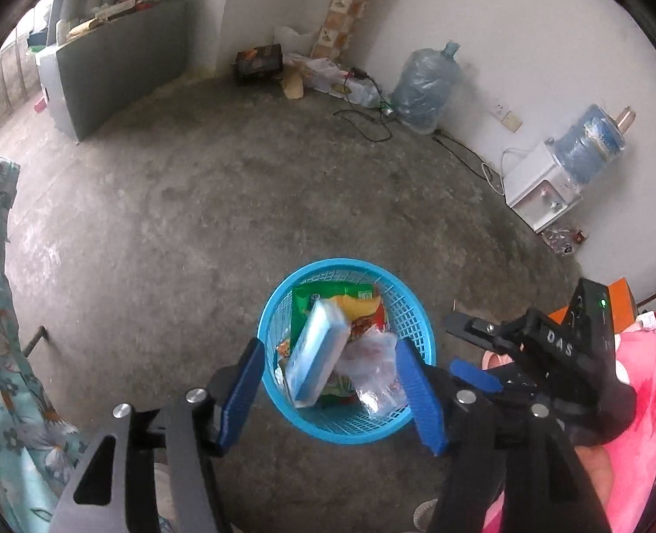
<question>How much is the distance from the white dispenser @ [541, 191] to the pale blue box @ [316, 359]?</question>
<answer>128.5 cm</answer>
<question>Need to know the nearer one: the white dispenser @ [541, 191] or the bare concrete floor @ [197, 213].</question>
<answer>the bare concrete floor</answer>
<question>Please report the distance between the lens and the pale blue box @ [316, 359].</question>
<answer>30.9 cm</answer>
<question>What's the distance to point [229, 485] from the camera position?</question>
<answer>35.7 cm</answer>
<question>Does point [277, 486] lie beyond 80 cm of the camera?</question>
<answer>no</answer>
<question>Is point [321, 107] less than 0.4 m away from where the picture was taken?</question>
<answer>no</answer>
